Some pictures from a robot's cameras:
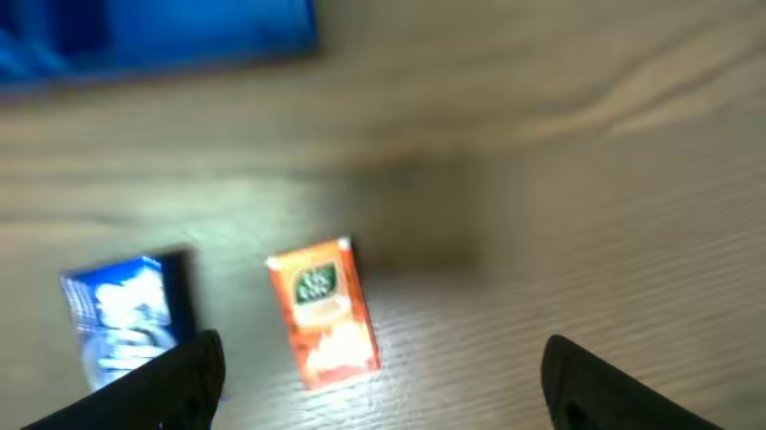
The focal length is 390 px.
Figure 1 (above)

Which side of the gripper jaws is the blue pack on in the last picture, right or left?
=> left
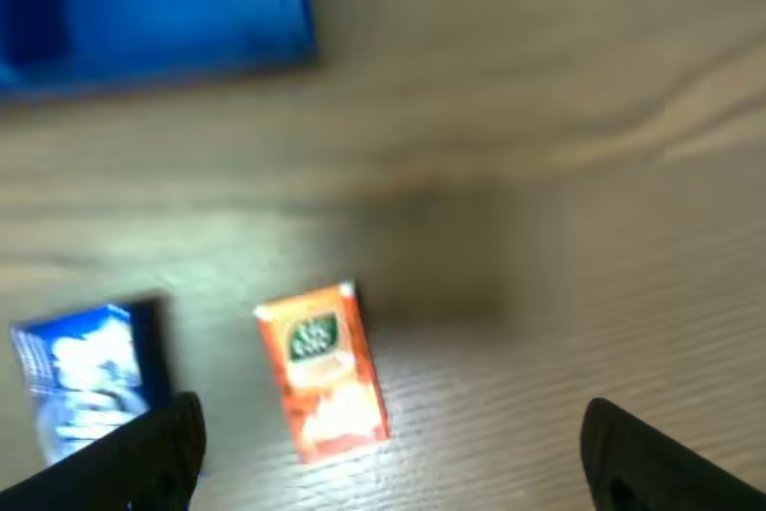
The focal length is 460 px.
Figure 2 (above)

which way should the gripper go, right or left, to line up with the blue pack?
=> left
